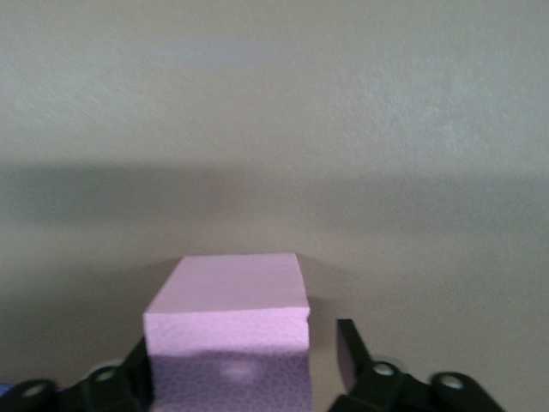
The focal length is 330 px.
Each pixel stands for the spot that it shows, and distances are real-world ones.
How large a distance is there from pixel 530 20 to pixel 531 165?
0.226 feet

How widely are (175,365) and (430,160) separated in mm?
147

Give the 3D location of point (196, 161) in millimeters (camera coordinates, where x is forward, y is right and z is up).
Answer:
(165, -40, 23)

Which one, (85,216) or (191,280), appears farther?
(85,216)

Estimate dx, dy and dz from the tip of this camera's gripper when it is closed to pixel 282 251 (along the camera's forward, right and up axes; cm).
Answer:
(1.0, 1.4, 3.6)

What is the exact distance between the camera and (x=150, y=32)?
154mm

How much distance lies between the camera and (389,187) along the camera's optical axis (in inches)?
6.66

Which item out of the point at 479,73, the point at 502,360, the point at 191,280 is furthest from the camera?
the point at 502,360

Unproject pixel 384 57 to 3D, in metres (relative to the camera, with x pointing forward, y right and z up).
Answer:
(0.158, 0.052, 0.072)

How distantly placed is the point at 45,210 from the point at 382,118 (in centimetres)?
17.6

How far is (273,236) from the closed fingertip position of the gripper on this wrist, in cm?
4.6

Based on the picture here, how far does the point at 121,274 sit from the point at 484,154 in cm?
19.8

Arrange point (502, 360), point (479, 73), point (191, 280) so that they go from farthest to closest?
point (502, 360) → point (479, 73) → point (191, 280)

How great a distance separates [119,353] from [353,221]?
147 mm

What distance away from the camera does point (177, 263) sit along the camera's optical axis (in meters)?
0.174

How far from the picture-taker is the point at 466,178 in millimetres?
169

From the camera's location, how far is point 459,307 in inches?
7.15

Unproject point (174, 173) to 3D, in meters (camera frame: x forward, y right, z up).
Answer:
(0.166, -0.051, 0.017)

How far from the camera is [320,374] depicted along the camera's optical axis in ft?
0.615

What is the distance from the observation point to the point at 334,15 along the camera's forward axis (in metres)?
0.154

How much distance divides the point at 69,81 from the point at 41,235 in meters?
0.079

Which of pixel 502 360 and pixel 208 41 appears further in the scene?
pixel 502 360

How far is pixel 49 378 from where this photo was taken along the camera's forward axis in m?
0.184

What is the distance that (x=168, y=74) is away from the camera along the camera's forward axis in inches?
6.20

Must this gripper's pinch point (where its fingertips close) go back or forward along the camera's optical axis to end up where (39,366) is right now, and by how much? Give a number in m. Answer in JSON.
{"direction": "forward", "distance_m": 0.019}

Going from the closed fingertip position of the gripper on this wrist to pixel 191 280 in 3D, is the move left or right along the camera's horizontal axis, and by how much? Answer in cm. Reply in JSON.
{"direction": "left", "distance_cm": 2.5}
